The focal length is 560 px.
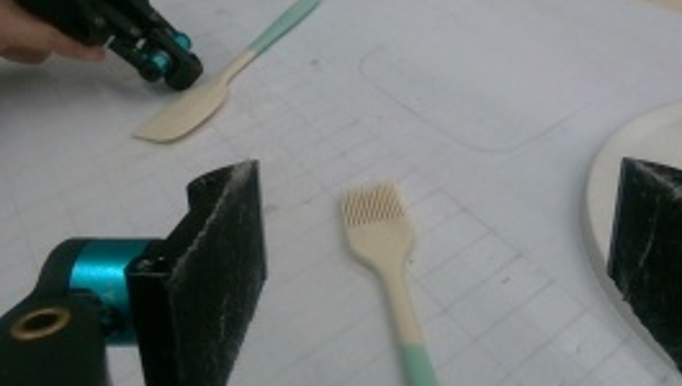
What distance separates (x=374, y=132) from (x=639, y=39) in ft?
0.68

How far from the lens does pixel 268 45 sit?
0.43 meters

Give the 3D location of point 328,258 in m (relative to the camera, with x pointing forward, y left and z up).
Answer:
(0.274, 0.006, -0.032)

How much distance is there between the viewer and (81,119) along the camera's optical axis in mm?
384

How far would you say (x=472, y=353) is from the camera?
0.23m

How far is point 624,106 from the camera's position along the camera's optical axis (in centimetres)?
32.8

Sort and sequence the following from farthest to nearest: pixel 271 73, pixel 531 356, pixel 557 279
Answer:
1. pixel 271 73
2. pixel 557 279
3. pixel 531 356

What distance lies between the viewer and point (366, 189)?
300 millimetres

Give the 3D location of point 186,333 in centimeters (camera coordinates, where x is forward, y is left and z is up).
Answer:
(7.3, 1.9, -1.8)

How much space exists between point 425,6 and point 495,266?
266 mm

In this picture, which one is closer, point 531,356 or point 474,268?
point 531,356

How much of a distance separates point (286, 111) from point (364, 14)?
0.14 m

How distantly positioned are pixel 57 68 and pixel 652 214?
1.483ft

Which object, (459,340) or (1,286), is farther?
(1,286)

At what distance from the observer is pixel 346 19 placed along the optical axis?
0.45 meters

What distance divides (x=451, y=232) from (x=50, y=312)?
8.94 inches

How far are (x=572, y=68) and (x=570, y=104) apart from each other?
4.3 cm

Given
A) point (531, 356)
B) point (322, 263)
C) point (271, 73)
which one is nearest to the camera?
point (531, 356)

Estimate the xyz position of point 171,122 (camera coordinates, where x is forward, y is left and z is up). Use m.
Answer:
(0.369, 0.109, 0.046)

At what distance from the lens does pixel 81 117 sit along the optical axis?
388mm

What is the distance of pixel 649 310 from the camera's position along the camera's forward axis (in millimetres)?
91

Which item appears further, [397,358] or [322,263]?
[322,263]

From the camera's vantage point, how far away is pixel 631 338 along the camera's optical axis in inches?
8.79
